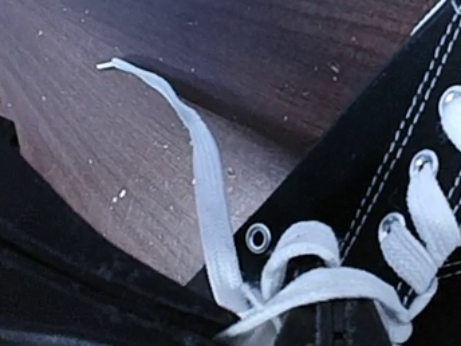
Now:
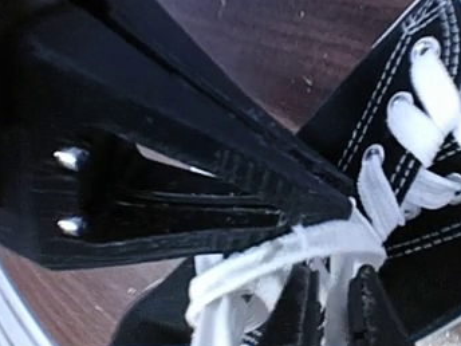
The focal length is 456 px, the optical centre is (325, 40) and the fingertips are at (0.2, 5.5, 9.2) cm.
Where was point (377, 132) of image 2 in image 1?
[426, 134]
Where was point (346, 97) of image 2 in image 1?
[385, 89]
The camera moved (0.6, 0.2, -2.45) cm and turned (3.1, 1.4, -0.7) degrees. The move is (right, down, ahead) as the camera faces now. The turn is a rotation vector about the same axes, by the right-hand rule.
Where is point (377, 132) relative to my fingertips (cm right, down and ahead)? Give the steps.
Match in image 1: (426, 134)
Lens distortion: small
Corrected for the turn = (426, 134) rotated by (-3.1, -1.4, 0.7) degrees = (414, 161)
Disparity in x = 414 - 377 = 37 px
Pixels from centre = 414 - 325 = 89 px
Depth = (focal length * move right - pixels from centre * move ahead) / disparity = (456 * 0.6 - 89 * (-2.45)) / 37 = (273.6 - (-218.05)) / 37 = 491.65 / 37 = 13.3 cm
Right of the camera = (x - centre x) * depth / focal length = (377 - 325) * 13.3 / 456 = 1.5 cm
Down from the camera = (y - centre y) * depth / focal length = (132 - 40) * 13.3 / 456 = 2.7 cm
From the fingertips = (right, down, depth) - fingertips = (1.5, 2.7, 13.3) - (0.2, 5.5, 9.2) = (1.3, -2.8, 4.1) cm
If I closed now, would that point be between the fingertips? no
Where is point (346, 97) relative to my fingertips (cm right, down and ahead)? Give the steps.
Match in image 1: (385, 89)
Lens distortion: small
Corrected for the turn = (385, 89) rotated by (-3.1, -1.4, 0.7) degrees = (373, 115)
Disparity in x = 373 - 346 = 27 px
Pixels from centre = 373 - 325 = 48 px
Depth = (focal length * move right - pixels from centre * move ahead) / disparity = (456 * 0.6 - 48 * (-2.45)) / 27 = (273.6 - (-117.6)) / 27 = 391.2 / 27 = 14.5 cm
Right of the camera = (x - centre x) * depth / focal length = (346 - 325) * 14.5 / 456 = 0.7 cm
Down from the camera = (y - centre y) * depth / focal length = (97 - 40) * 14.5 / 456 = 1.8 cm
From the fingertips = (right, down, depth) - fingertips = (0.7, 1.8, 14.5) - (0.2, 5.5, 9.2) = (0.5, -3.7, 5.3) cm
If I closed now, would that point be between the fingertips? no
